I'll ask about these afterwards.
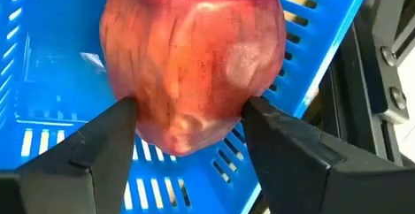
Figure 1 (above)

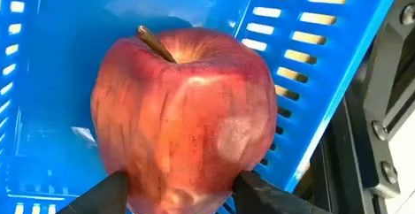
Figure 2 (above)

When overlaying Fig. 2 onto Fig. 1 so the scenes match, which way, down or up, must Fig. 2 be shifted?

up

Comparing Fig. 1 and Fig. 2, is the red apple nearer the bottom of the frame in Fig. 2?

yes

